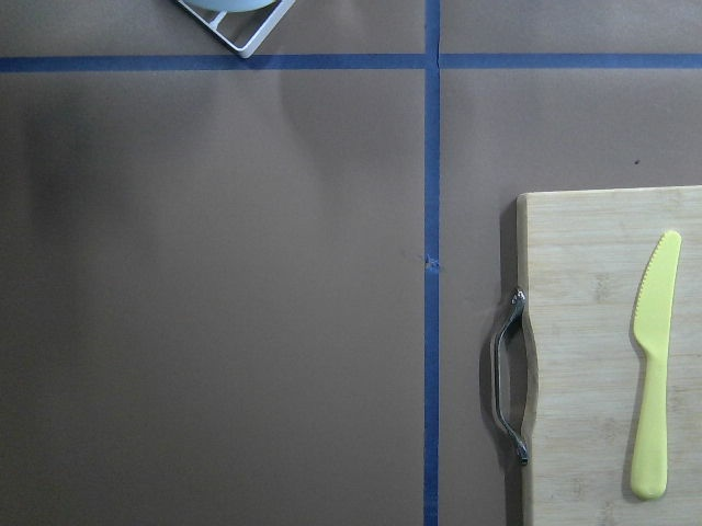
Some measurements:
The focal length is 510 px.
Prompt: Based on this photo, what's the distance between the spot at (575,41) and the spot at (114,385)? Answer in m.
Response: 0.381 m

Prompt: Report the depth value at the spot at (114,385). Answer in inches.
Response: 13.4 in

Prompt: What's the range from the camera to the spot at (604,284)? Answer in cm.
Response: 32.6 cm

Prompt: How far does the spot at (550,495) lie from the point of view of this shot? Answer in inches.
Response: 13.1 in

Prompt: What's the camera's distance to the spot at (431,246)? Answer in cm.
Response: 33.9 cm

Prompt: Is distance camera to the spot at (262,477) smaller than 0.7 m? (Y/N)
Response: Y

